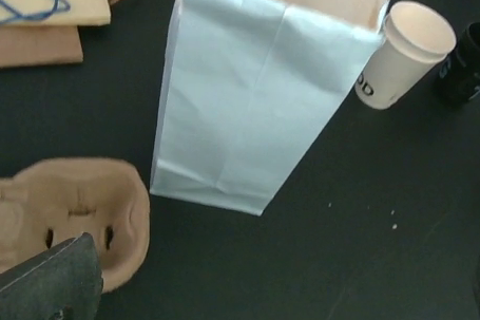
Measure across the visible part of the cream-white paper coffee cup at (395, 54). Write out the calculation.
Actual size ~ 14.2 cm
Edges: (357, 93), (437, 13)
Apparent size = sqrt((437 - 357)**2 + (93 - 13)**2) = 113 px
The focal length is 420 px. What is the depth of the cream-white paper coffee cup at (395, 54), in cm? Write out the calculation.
Depth = focal length * actual size / apparent size = 420 * 14.2 / 113 = 52.8 cm
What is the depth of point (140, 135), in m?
0.433
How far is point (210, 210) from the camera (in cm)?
41.0
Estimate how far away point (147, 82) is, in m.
0.474
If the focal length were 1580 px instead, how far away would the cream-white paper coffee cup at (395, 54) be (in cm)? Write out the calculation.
Depth = focal length * actual size / apparent size = 1580 * 14.2 / 113 = 198.5 cm
